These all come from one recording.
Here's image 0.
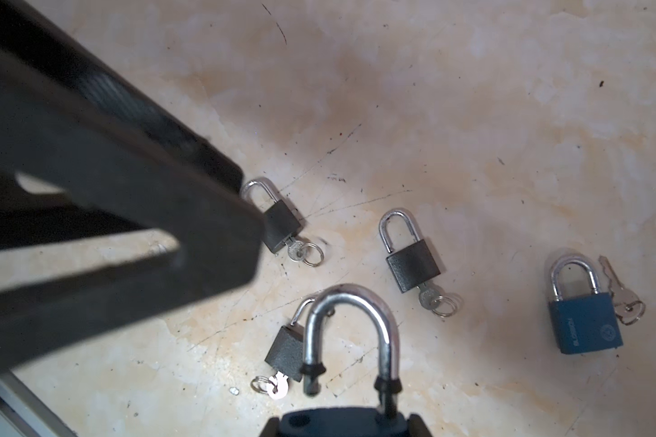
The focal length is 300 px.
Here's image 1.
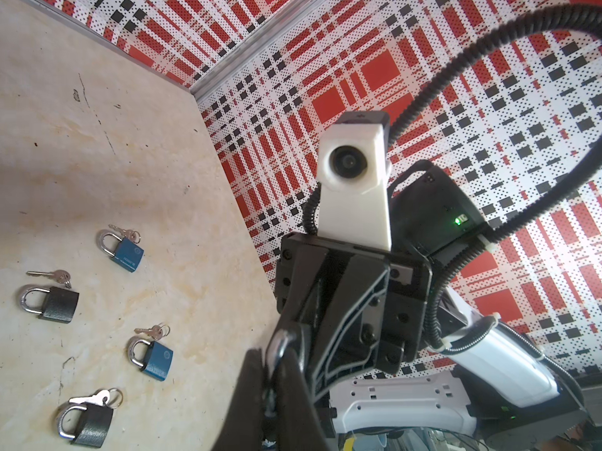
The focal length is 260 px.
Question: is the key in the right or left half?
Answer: left

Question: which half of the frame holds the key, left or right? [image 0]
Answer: right

